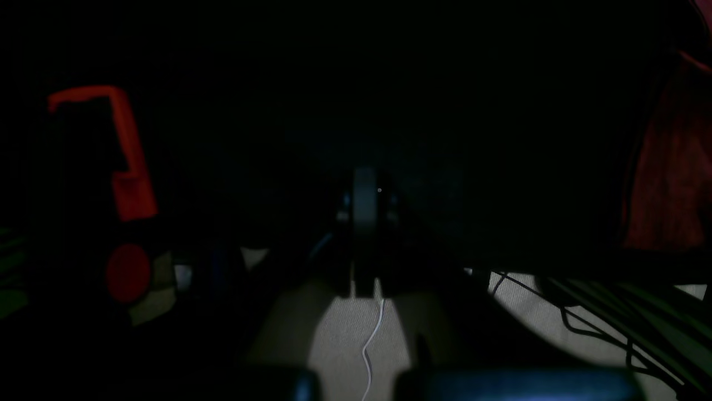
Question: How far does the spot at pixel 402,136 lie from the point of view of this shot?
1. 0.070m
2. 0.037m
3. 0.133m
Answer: 3

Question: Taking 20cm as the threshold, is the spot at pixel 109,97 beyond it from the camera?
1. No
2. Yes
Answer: 1

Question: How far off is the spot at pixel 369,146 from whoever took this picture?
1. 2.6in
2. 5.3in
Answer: 2

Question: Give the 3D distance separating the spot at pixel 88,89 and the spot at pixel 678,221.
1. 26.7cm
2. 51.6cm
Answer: 1

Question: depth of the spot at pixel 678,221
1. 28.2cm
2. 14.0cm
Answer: 2

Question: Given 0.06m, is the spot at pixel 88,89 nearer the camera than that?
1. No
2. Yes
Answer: 1

